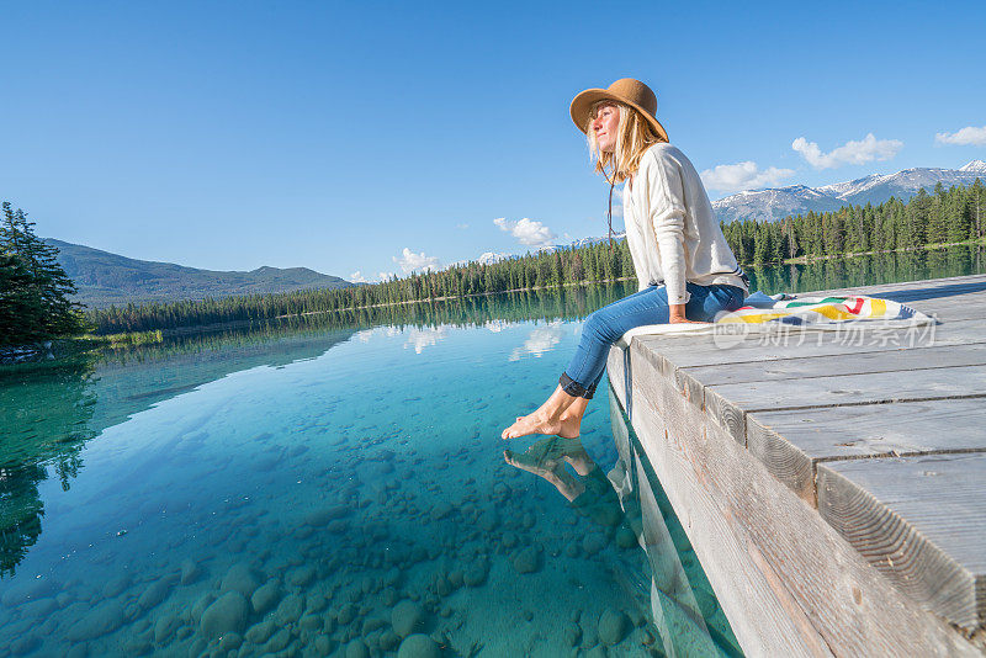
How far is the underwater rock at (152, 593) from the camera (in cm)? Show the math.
Edges: (140, 606), (170, 580)
Real span ≈ 26.9 cm
Span in pixels = sqrt((170 - 140)^2 + (606 - 580)^2) = 40 px
Focal length ≈ 420 px
Depth = focal length * real span / span in pixels = 420 * 26.9 / 40 = 282.4 cm
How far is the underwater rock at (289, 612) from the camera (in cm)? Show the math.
Edges: (289, 595), (289, 623)
Real span ≈ 17.1 cm
Span in pixels = 623 - 595 = 28 px
Depth = focal length * real span / span in pixels = 420 * 17.1 / 28 = 256.5 cm
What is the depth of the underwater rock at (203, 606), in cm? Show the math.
Edges: (213, 592), (193, 622)
Real span ≈ 22.5 cm
Span in pixels = sqrt((213 - 193)^2 + (622 - 592)^2) = 36 px
Depth = focal length * real span / span in pixels = 420 * 22.5 / 36 = 262.5 cm
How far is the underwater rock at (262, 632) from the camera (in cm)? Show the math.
Edges: (246, 640), (275, 624)
Real span ≈ 19.2 cm
Span in pixels = sqrt((275 - 246)^2 + (640 - 624)^2) = 33 px
Depth = focal length * real span / span in pixels = 420 * 19.2 / 33 = 244.4 cm
